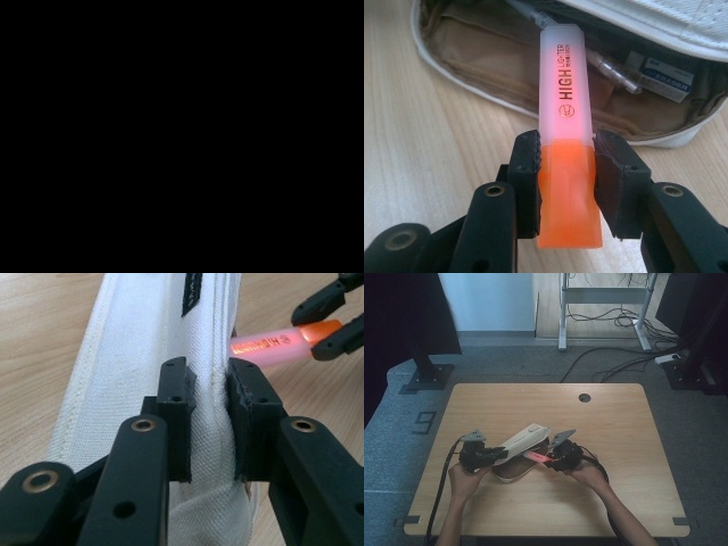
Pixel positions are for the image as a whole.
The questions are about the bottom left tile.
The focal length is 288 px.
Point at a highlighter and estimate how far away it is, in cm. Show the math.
Location: (269, 346)
Opposite edges: (284, 328), (290, 360)
Apparent size = √((290 - 284)² + (360 - 328)²) = 33 px
Real size ≈ 2.3 cm
Distance = focal length × real size / apparent size = 288 × 2.3 / 33 = 20.1 cm
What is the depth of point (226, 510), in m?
0.092
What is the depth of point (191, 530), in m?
0.094
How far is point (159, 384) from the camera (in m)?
0.093
